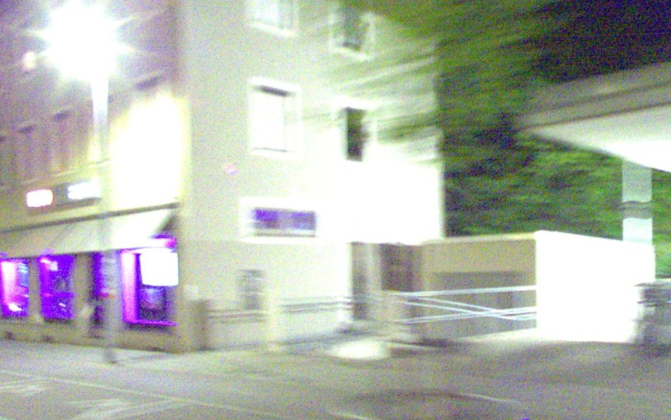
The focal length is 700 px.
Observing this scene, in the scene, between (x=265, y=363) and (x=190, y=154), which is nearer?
(x=265, y=363)

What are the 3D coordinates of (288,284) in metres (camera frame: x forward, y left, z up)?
(16.55, 1.08, -1.71)

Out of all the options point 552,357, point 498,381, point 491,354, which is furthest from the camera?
point 491,354

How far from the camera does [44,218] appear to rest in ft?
64.6

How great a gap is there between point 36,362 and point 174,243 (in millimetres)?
3703

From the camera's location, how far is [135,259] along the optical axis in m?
17.8

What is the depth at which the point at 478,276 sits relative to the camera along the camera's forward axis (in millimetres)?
16775

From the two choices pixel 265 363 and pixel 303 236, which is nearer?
pixel 265 363

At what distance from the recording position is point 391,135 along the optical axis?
530 cm

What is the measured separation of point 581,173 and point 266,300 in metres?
13.6

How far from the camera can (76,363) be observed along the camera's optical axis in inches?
559

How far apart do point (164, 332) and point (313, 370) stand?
553cm

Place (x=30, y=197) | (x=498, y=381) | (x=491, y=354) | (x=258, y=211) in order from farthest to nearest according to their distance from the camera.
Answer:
(x=30, y=197) → (x=258, y=211) → (x=491, y=354) → (x=498, y=381)

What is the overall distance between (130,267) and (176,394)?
8.00m

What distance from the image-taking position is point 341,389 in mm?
9096

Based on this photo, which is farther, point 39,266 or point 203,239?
point 39,266

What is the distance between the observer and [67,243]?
17414 mm

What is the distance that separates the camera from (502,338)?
45.7 ft

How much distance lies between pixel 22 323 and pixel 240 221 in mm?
9117

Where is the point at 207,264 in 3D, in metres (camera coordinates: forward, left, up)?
(15.02, 2.68, -1.14)

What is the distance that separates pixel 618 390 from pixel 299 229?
38.4 feet

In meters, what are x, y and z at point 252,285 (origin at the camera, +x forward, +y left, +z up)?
(15.73, 1.82, -1.66)

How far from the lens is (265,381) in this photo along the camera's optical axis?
10212 mm
